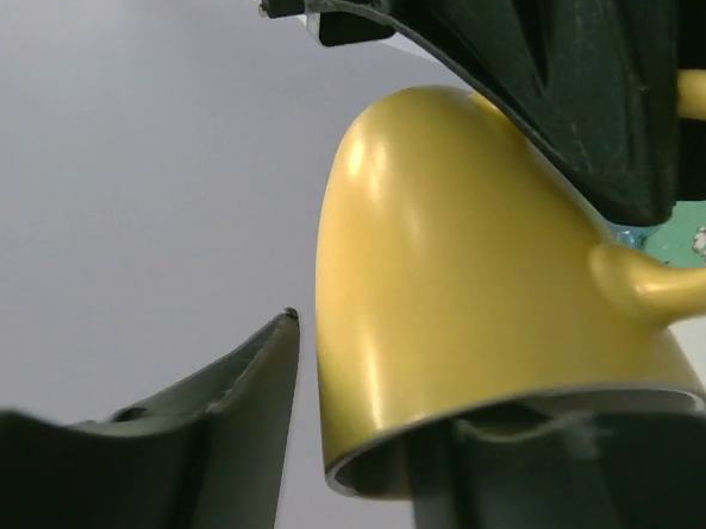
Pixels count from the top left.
point (36, 277) compared to point (469, 335), nearer	point (469, 335)
point (374, 239) distance from viewpoint	0.103 m
point (254, 207) camera range	0.606 m
3D dist point (653, 197) to point (36, 277)	0.621 m
